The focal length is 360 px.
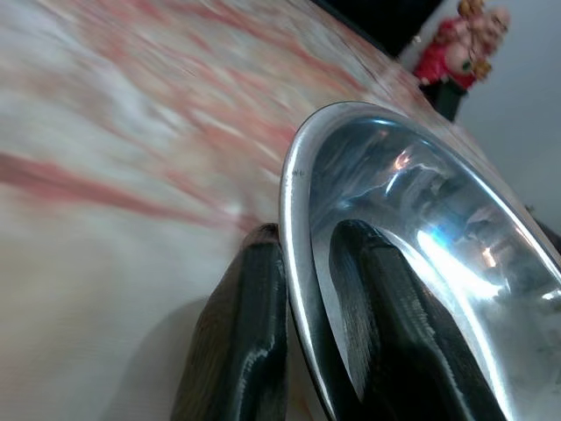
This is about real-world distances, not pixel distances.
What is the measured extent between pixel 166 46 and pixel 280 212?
0.24 m

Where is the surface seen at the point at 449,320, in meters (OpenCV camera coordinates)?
(0.029, 0.019, 0.064)

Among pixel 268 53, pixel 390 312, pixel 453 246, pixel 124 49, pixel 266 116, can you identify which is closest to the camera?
pixel 390 312

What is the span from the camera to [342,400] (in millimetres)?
65

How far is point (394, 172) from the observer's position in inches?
6.63

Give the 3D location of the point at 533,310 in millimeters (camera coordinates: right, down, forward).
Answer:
(124, 49, 177)

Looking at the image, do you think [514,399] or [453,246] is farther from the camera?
[453,246]

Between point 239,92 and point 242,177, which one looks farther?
point 239,92

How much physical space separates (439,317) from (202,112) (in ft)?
0.69

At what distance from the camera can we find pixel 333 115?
0.13m

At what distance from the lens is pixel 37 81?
0.17 metres

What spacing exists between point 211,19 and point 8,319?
350 mm

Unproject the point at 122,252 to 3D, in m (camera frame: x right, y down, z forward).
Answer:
(-0.063, 0.016, 0.138)

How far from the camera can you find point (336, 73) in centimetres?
50.6

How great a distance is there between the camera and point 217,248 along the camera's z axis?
0.550 feet

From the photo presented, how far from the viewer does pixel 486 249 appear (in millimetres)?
187

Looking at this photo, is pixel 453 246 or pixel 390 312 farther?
pixel 453 246

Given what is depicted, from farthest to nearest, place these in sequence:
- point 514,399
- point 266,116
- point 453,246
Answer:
point 266,116 > point 453,246 > point 514,399

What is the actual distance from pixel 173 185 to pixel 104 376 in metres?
0.10

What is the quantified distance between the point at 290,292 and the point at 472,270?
150 mm

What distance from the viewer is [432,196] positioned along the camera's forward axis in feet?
0.60

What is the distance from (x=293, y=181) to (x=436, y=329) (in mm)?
50

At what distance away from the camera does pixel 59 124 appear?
6.48 inches
